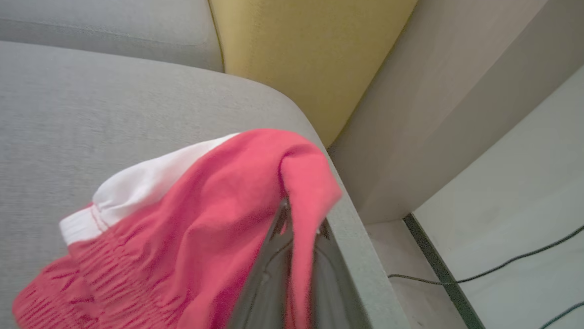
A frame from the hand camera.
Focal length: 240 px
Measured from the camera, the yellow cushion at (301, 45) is 17.3 in away.
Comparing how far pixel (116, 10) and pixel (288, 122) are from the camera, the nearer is pixel (288, 122).
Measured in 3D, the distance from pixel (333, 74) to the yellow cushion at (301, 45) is 3.7 in.
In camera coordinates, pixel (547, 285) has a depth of 19.5 in.
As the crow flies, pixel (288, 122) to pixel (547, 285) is 27.0 in.
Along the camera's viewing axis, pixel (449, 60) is 16.4 in out.
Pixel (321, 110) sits 22.1 in from the camera.
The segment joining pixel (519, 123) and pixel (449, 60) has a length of 11.6 in.
